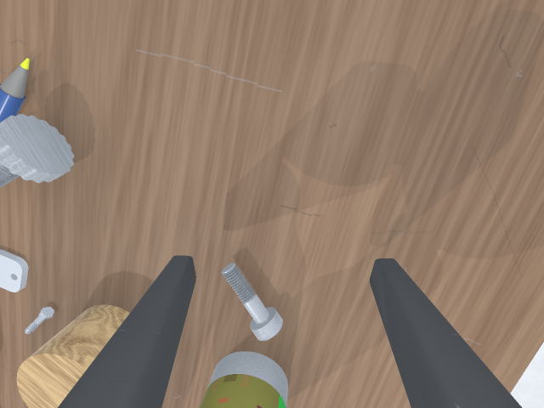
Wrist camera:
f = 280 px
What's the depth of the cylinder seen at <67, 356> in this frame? Maybe 125 millimeters.
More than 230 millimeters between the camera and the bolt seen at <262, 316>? No.
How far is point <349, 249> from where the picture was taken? Around 133 millimeters.
